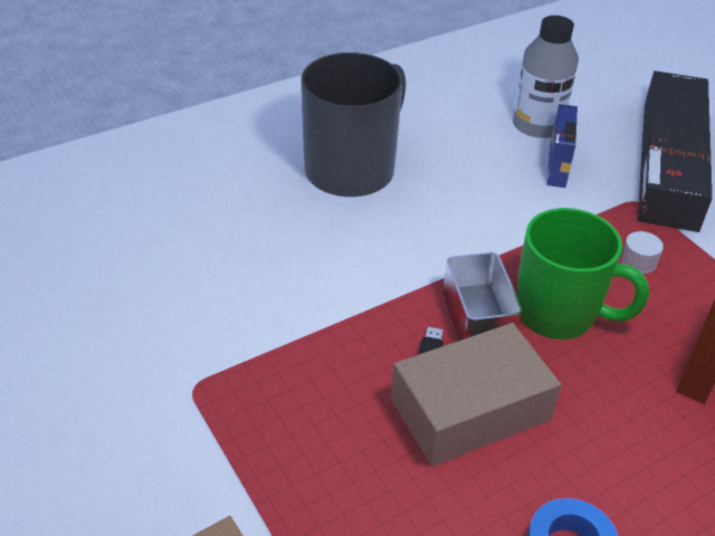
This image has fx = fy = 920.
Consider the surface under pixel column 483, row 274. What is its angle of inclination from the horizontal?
90°
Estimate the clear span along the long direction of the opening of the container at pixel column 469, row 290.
6.6 centimeters
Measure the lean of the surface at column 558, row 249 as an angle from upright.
3°
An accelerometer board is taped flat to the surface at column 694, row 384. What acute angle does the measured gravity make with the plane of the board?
0°
